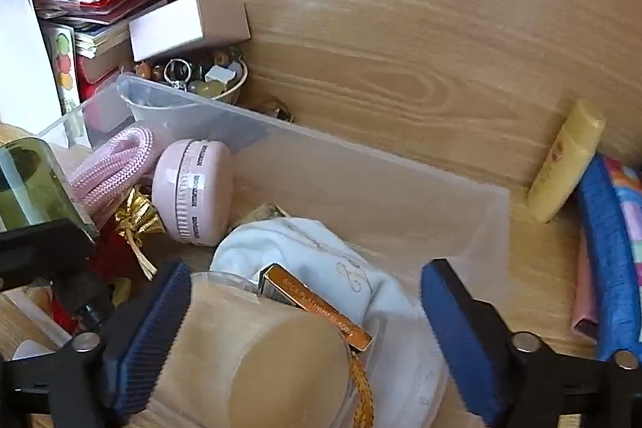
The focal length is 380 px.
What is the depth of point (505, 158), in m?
0.301
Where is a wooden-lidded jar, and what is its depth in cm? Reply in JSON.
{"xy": [272, 369], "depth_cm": 10.1}
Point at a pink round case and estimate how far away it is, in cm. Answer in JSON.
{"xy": [192, 191], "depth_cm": 18.9}
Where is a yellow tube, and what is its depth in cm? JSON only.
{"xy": [564, 161], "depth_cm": 23.5}
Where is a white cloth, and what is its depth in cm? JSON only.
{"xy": [303, 246], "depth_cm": 16.5}
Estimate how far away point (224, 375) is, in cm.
9.3
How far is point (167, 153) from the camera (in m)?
0.202
